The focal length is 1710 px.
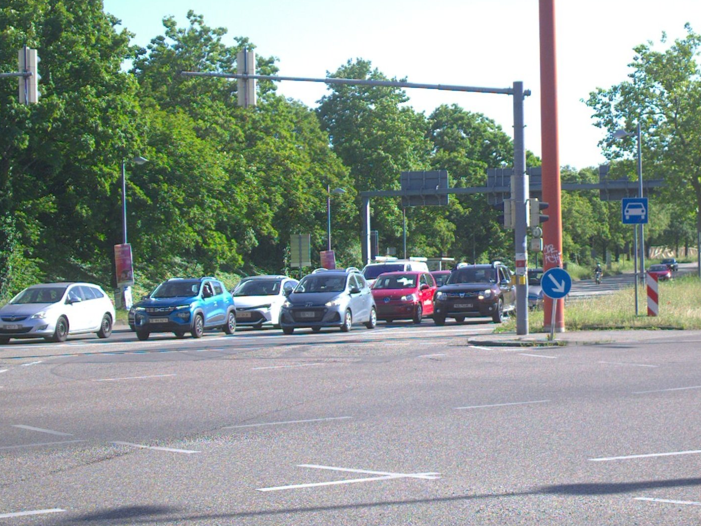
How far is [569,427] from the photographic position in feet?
51.0

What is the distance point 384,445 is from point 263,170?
5870 centimetres

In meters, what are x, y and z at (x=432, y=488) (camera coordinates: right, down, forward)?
(0.54, 1.48, 11.26)

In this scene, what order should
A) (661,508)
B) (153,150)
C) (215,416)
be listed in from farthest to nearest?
(153,150) → (215,416) → (661,508)

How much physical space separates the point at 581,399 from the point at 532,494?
26.0ft

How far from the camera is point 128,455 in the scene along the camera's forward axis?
1347 cm

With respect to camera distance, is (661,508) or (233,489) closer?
(661,508)

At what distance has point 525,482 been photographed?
11.5 metres

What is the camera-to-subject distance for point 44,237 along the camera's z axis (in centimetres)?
6808

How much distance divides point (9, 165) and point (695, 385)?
42.4m

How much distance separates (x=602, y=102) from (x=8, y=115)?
27537mm

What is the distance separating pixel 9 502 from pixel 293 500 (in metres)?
1.78

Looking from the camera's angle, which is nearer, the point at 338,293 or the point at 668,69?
the point at 338,293

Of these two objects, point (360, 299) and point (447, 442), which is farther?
point (360, 299)

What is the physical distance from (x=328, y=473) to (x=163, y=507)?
1.95 meters

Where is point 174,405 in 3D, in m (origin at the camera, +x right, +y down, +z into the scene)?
(-1.90, 1.53, 18.43)

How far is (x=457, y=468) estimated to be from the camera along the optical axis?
40.6 feet

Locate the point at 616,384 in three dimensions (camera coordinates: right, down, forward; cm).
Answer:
(329, 149, 2108)

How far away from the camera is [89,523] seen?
9.80 metres

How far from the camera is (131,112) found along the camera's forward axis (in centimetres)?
6068

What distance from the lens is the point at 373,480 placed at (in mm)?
11723

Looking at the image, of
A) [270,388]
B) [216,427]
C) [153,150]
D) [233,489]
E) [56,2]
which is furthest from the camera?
[153,150]

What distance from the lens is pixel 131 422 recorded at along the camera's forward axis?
54.3 feet
